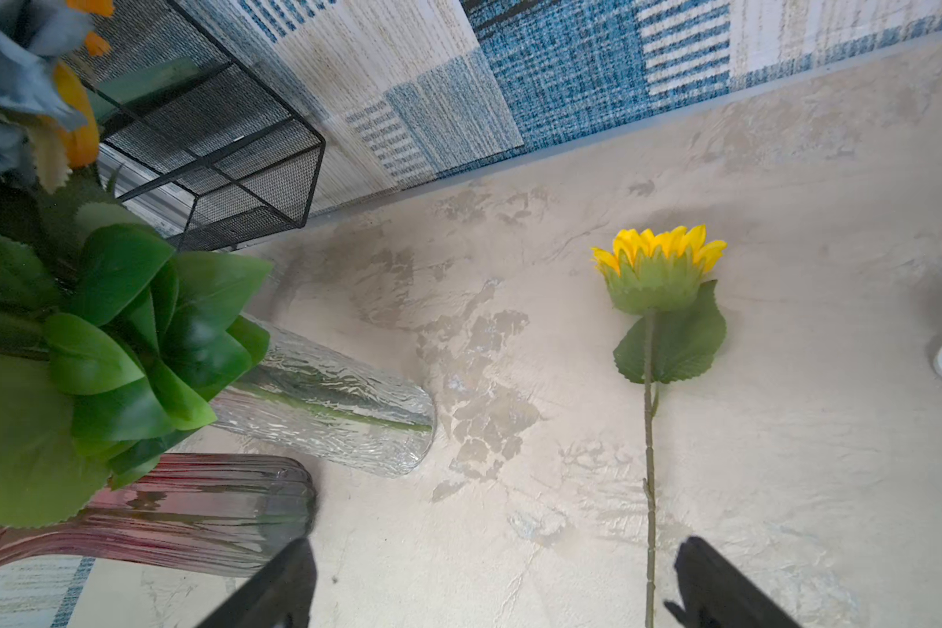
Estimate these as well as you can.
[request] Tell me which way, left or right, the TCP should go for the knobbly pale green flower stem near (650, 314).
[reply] right
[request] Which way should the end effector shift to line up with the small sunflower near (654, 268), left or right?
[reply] right
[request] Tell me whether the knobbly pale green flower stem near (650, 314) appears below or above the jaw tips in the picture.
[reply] above
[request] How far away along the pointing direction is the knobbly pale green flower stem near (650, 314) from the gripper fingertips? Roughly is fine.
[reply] 21 cm
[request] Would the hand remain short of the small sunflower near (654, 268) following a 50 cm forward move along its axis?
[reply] no
